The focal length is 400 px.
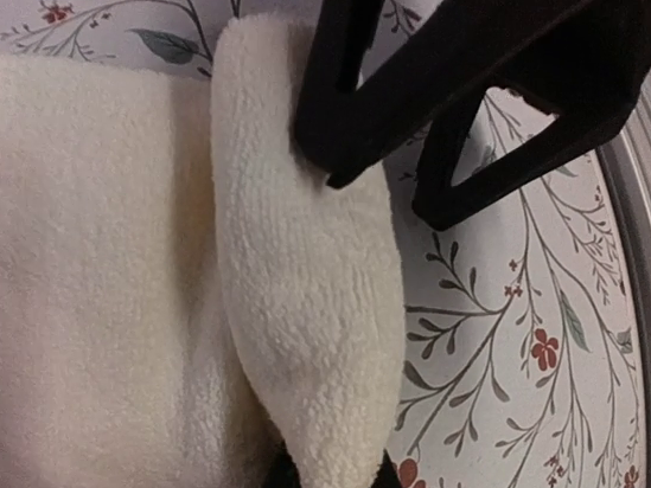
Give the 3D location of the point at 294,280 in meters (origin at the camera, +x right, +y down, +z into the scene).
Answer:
(-0.006, 0.007, 0.076)

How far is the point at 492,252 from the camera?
0.14 metres

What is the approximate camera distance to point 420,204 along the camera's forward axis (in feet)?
0.42

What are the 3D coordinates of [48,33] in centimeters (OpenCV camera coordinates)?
(-11.3, -8.6, 12.3)

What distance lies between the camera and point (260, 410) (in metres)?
0.09

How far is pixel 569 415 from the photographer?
131mm

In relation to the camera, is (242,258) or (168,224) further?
(168,224)

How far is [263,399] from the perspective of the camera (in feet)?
0.24

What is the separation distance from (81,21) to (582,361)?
0.25m

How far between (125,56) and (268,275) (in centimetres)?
11.3

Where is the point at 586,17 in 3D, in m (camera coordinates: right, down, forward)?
(0.073, -0.064, 0.084)

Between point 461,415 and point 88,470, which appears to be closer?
point 88,470

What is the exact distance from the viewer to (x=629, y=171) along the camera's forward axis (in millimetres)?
199

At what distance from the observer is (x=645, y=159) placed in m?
0.20

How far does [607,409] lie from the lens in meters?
0.14

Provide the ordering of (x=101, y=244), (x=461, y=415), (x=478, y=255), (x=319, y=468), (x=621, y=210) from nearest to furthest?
(x=319, y=468) → (x=101, y=244) → (x=461, y=415) → (x=478, y=255) → (x=621, y=210)

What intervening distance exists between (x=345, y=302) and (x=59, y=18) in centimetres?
16.4

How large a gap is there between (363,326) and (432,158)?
7.3 cm

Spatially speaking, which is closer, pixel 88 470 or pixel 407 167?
pixel 88 470

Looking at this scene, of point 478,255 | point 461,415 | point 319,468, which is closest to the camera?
point 319,468

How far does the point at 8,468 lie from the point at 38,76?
0.11 metres

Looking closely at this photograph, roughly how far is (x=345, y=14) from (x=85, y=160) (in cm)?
7.7

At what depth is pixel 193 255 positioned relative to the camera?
97 mm
